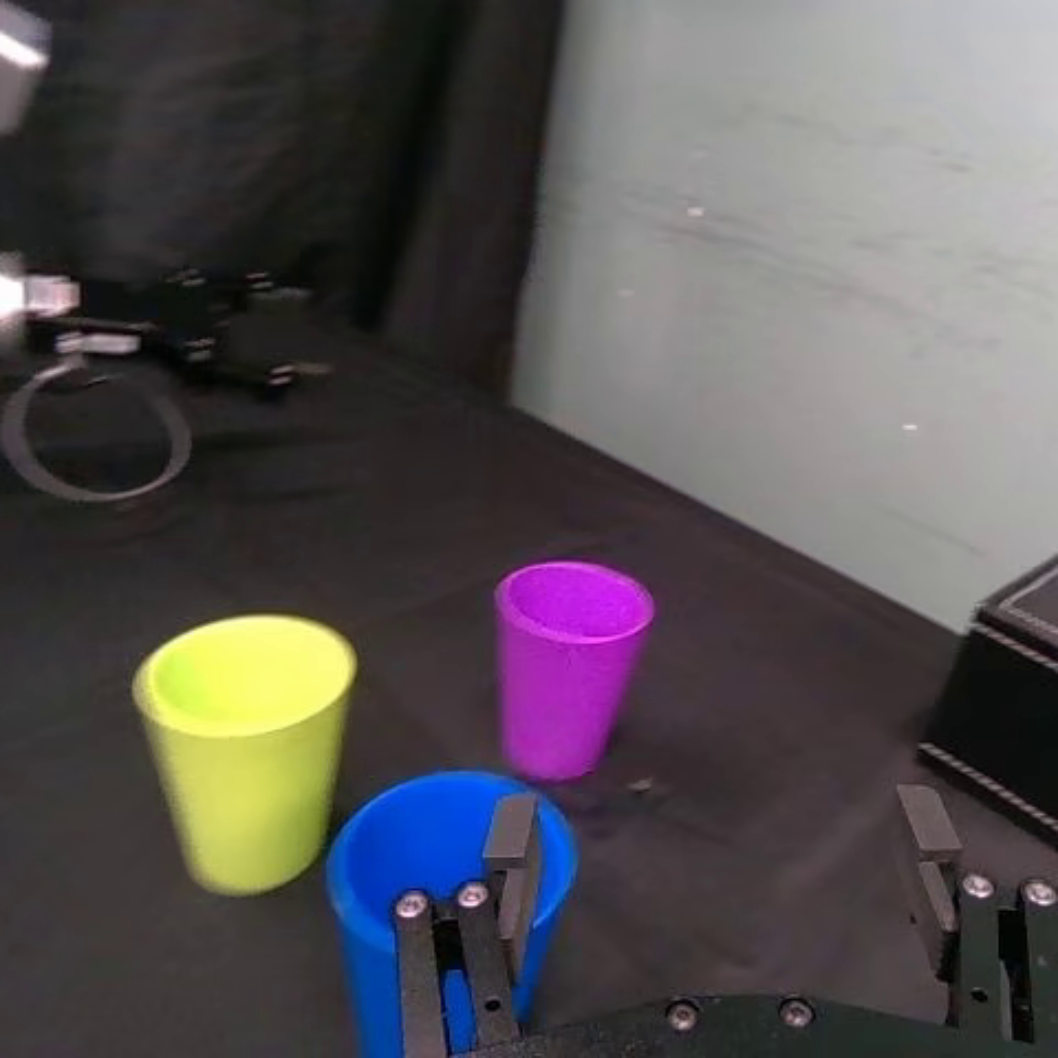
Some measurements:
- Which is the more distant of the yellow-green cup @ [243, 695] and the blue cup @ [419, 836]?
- The yellow-green cup is further.
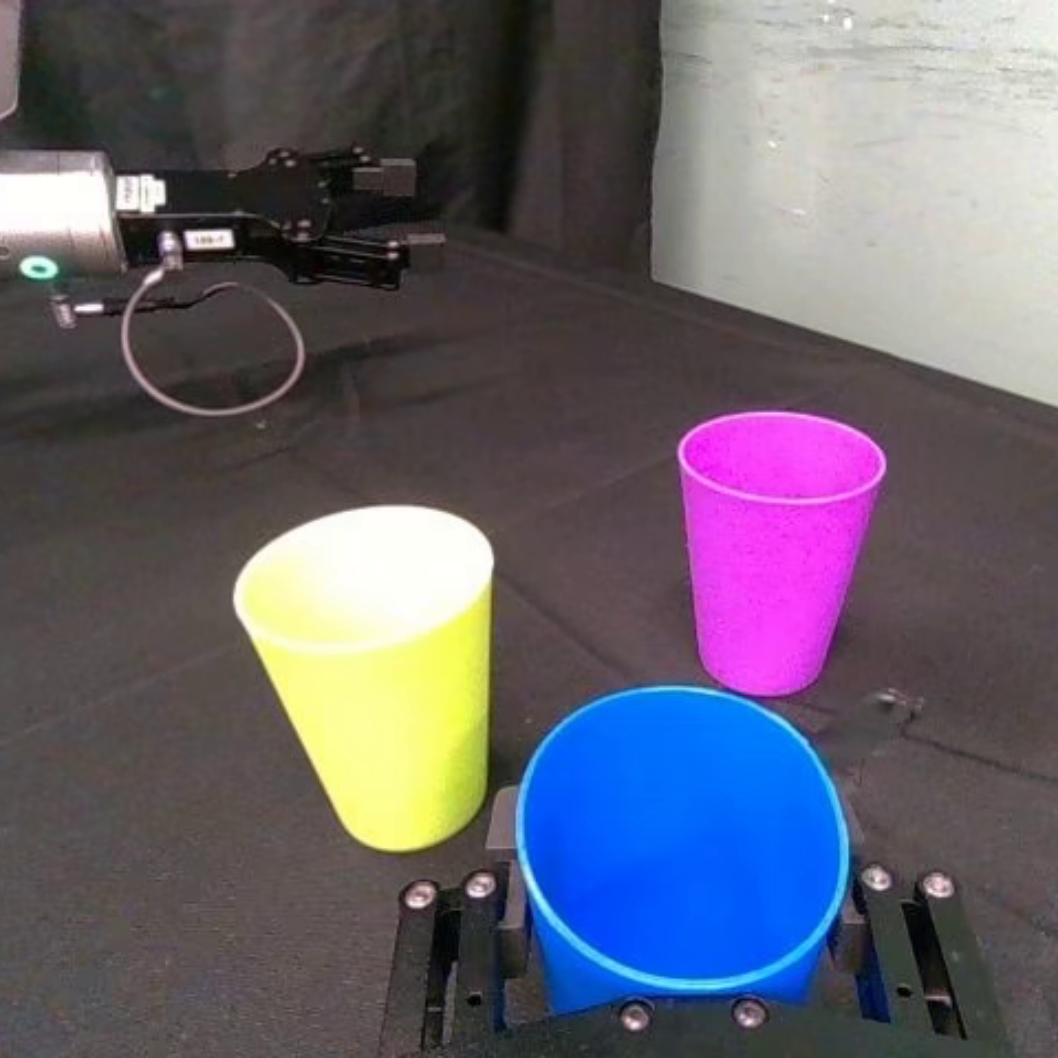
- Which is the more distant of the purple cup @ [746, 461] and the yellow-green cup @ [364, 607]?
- The purple cup is further.
